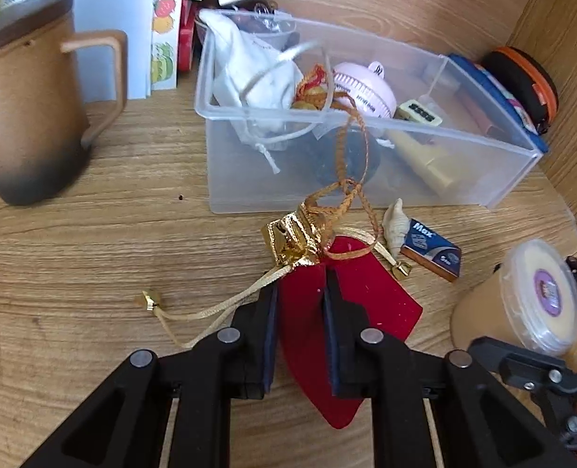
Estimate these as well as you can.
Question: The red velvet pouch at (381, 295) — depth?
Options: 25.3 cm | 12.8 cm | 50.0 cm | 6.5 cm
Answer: 12.8 cm

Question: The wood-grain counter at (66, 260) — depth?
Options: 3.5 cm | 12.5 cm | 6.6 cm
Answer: 12.5 cm

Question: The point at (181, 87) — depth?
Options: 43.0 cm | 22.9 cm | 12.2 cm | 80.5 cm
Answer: 22.9 cm

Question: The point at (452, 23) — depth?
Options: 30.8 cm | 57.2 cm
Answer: 30.8 cm

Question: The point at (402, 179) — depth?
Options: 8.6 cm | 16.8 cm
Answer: 16.8 cm

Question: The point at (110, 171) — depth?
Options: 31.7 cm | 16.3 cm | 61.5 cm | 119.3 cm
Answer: 16.3 cm

